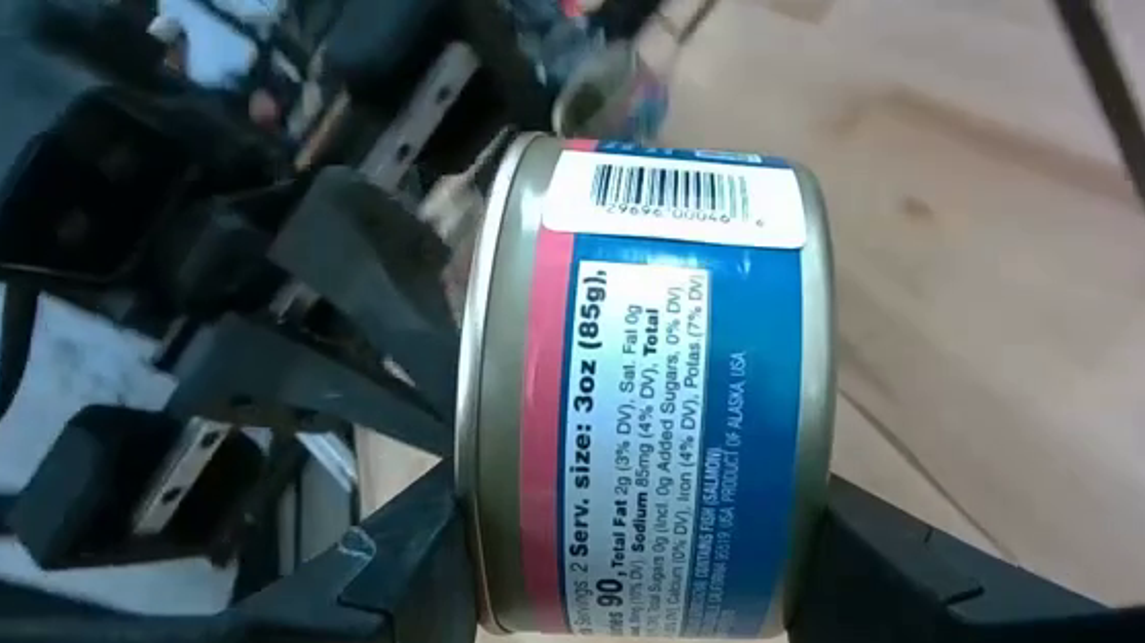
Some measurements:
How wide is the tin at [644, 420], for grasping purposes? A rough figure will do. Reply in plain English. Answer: It measures about 0.05 m.
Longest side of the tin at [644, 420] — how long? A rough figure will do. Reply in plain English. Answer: Somewhere around 0.07 m.
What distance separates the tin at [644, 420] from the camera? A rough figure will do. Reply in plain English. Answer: Looks like 0.08 m.
